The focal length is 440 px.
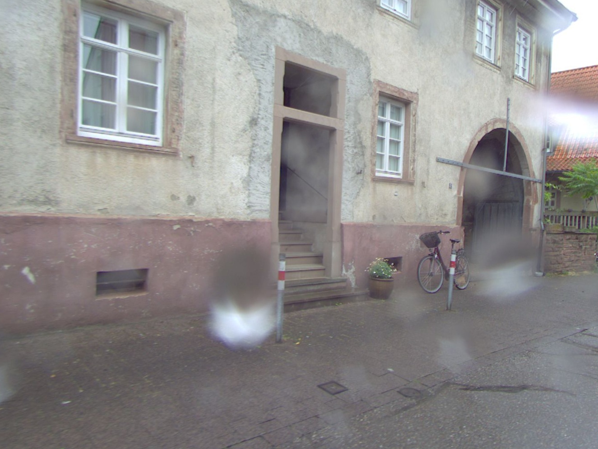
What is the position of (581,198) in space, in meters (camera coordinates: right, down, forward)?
(12.59, -1.14, 19.52)

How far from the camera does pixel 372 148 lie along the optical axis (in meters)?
8.06

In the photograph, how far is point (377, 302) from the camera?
709cm

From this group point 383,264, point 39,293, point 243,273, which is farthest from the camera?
point 383,264

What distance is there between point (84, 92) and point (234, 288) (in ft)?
9.59

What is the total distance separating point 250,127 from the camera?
629 centimetres

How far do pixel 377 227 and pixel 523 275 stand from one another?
5703mm

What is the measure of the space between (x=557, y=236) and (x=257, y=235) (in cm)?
1109

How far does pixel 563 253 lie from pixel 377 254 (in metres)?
8.90

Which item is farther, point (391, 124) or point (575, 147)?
point (575, 147)

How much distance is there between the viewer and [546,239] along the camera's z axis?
517 inches

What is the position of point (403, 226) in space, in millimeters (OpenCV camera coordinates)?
(2025, 40, 8567)

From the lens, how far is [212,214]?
231 inches

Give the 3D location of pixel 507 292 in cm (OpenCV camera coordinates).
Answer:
(405, 127, 854)

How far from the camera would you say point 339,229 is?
752cm

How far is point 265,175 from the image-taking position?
6.53m

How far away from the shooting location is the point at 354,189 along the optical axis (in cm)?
773

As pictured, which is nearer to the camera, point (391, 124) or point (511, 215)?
point (391, 124)

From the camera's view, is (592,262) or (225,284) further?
(592,262)

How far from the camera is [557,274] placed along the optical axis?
40.2 feet

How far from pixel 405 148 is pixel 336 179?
2.08 m

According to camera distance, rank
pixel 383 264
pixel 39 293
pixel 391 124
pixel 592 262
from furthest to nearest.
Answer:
pixel 592 262 > pixel 391 124 > pixel 383 264 > pixel 39 293

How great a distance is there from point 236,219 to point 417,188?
14.5 feet
